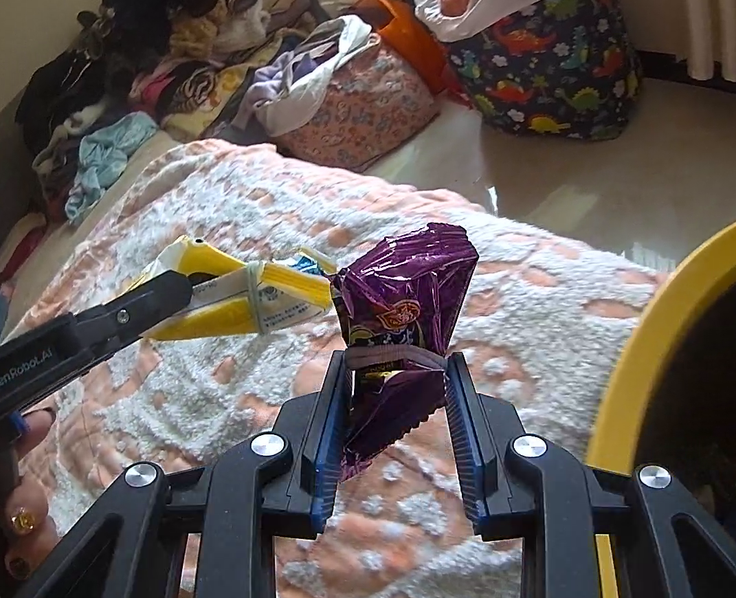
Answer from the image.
Is a yellow-rimmed trash bin visible? yep
How far off is the spot at pixel (107, 20) from whoever took this picture in centimetres? 118.8
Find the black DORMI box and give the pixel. not in frame
